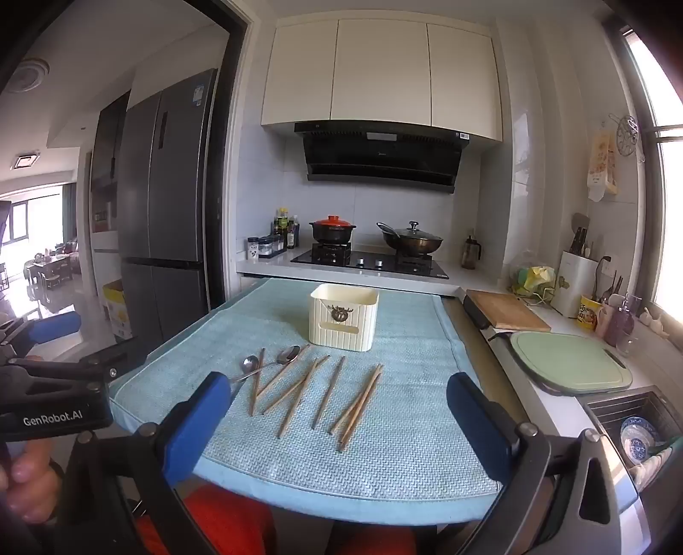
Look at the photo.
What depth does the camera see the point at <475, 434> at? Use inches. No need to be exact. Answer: 3 inches
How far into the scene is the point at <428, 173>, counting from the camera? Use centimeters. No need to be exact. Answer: 132 centimeters
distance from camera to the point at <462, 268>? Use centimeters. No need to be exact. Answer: 141 centimeters
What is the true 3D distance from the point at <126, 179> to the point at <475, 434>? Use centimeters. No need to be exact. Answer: 193 centimeters
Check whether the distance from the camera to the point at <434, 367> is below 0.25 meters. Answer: Nope
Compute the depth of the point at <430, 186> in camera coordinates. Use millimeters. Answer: 1371 millimeters
